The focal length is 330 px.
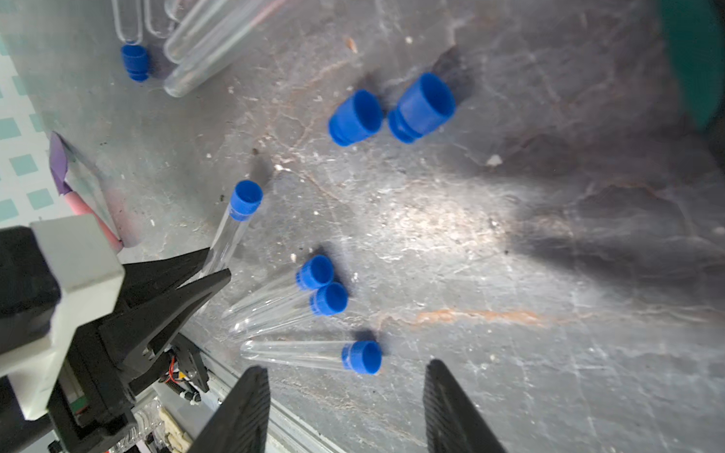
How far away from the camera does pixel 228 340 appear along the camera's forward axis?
332 millimetres

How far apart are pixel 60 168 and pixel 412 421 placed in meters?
0.54

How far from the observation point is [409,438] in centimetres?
20.5

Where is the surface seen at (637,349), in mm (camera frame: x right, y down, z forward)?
(85, 35, 109)

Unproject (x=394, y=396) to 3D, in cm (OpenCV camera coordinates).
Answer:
(1.8, 9.1, 19.7)

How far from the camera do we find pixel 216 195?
230 millimetres

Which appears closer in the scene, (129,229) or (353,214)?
(353,214)

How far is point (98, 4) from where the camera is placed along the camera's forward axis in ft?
0.74

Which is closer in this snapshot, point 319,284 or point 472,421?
point 472,421

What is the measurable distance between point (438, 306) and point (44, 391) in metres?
0.17

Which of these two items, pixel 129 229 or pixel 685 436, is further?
pixel 129 229

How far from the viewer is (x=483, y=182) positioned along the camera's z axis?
0.12m

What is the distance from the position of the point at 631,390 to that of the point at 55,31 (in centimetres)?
49.6

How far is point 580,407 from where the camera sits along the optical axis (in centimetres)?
12.9

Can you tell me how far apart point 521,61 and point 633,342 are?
3.45 inches

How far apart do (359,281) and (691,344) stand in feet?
0.40

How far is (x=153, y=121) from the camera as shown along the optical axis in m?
0.24

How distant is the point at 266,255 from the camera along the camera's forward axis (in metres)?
0.22

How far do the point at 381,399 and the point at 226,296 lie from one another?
6.47 inches

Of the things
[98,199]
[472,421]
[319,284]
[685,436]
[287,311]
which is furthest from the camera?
[98,199]

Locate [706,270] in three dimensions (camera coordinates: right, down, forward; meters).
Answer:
(0.089, 0.010, 0.091)

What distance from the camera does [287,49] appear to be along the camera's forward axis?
140mm

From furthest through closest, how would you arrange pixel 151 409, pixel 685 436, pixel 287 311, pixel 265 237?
pixel 151 409 → pixel 287 311 → pixel 265 237 → pixel 685 436
